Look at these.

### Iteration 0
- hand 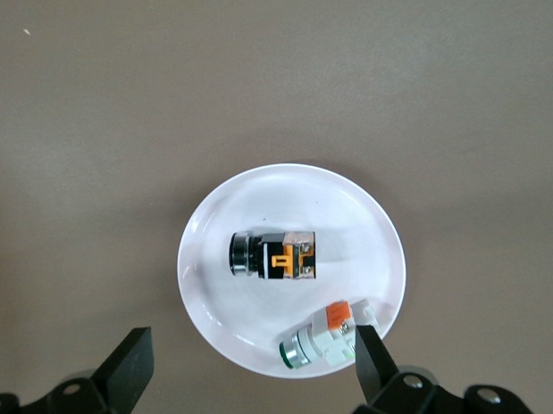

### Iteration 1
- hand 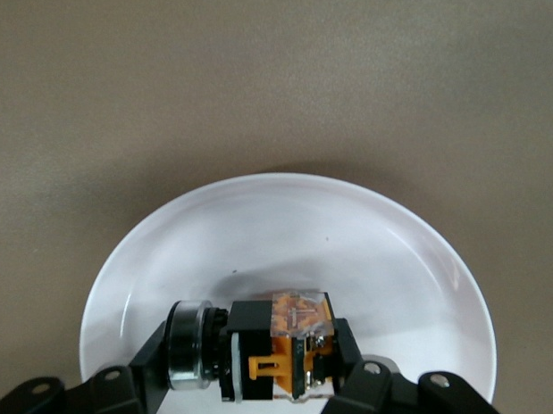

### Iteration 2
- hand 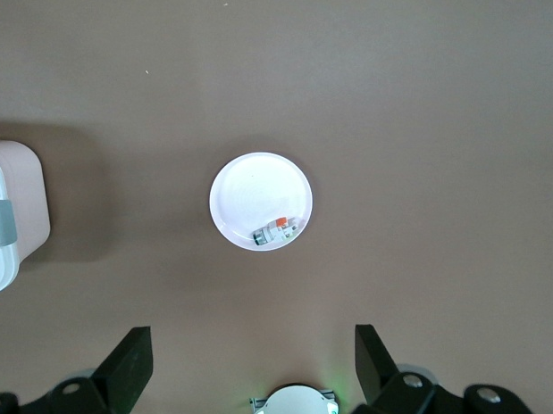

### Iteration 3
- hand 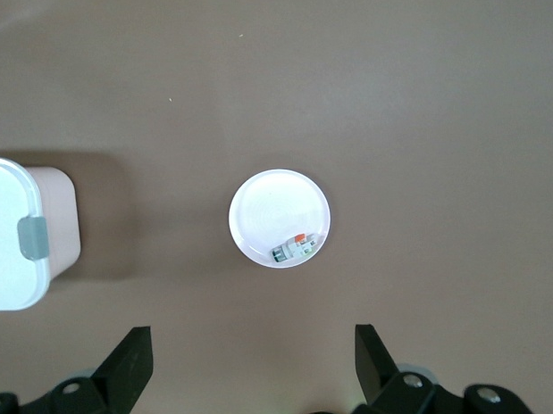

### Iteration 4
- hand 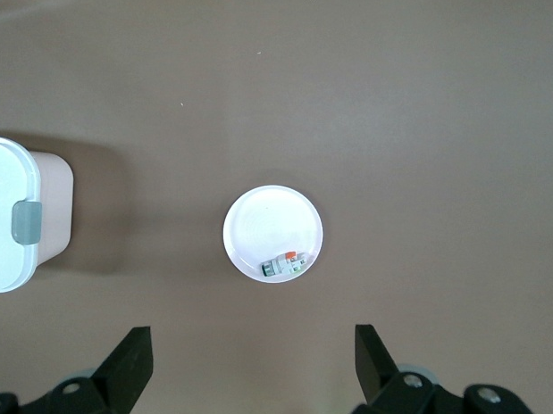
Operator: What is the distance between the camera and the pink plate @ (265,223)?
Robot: 25.7 in
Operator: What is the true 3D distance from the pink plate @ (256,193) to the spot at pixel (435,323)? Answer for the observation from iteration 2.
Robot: 18.5 in
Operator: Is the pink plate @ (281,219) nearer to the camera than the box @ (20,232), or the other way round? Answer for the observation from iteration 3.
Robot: the box
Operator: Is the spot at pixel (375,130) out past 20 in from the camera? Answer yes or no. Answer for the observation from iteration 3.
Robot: yes
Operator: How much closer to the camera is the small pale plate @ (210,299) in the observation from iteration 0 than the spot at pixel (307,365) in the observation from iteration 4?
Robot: 15.3 in
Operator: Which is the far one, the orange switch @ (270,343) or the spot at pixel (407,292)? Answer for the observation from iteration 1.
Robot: the spot at pixel (407,292)
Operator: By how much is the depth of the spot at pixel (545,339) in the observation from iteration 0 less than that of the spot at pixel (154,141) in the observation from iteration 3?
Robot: 13.6 in
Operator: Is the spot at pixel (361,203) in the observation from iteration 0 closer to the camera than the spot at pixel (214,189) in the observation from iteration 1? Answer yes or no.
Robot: no
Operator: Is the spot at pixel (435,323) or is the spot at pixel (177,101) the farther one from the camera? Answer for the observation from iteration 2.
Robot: the spot at pixel (435,323)
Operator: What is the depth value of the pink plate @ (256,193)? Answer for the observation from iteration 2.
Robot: 24.8 in
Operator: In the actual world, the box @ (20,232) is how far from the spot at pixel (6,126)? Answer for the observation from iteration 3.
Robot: 10.4 in
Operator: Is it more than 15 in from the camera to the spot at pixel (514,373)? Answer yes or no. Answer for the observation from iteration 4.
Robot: yes
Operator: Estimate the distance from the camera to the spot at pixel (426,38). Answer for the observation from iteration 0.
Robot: 9.9 in
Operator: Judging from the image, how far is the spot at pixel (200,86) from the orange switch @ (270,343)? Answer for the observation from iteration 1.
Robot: 4.2 in
